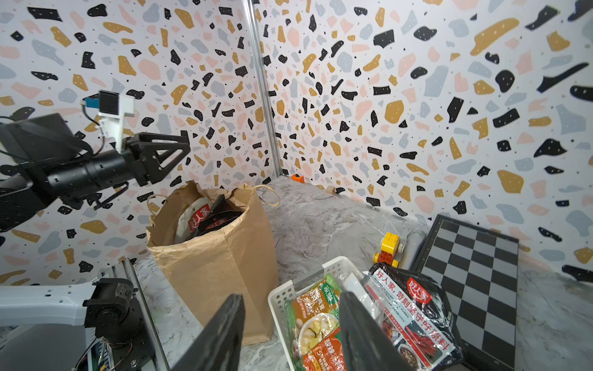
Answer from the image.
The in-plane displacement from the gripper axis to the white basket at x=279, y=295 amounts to 3 cm left and 32 cm down.
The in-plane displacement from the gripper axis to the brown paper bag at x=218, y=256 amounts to 12 cm left and 16 cm down.
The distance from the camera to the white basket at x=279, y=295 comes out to 46 cm.
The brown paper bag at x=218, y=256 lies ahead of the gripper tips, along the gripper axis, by 19 cm.
